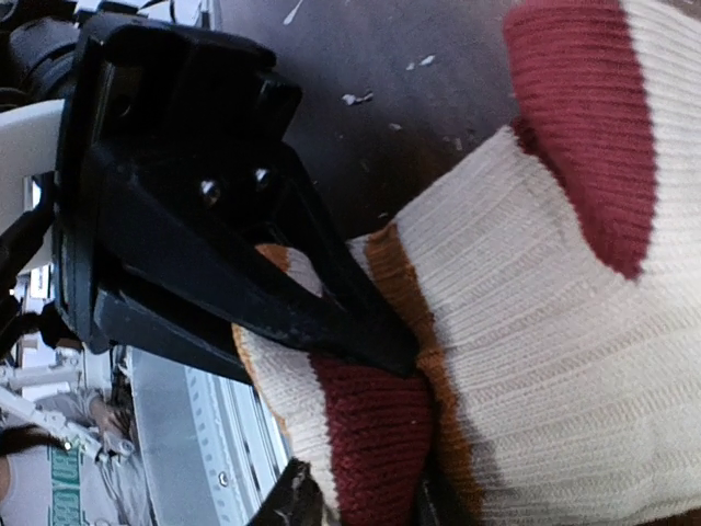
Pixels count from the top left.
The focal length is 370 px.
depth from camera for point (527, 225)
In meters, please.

0.070 m

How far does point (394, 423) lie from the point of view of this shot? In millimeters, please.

72 mm

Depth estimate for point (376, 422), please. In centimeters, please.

7.0 cm

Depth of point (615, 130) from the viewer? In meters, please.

0.045 m

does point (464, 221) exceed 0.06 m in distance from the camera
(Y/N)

Y

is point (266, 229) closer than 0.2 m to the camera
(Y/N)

Y

